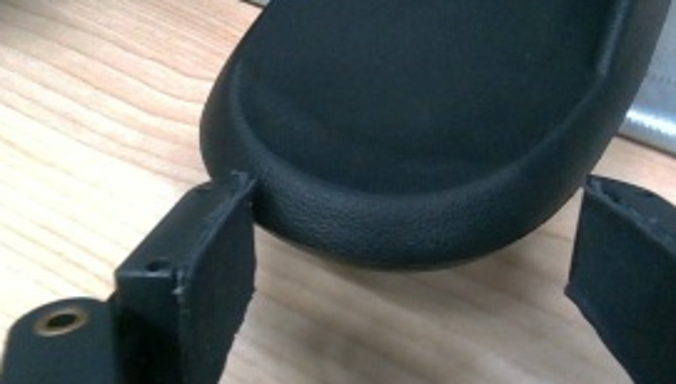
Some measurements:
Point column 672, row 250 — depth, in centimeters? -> 6.9 centimeters
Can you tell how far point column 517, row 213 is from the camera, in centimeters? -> 9.2 centimeters
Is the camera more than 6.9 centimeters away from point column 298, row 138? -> yes
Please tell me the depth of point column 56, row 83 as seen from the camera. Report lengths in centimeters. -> 17.9 centimeters
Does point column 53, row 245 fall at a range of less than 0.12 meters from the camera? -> no
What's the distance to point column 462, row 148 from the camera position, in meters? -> 0.102 meters
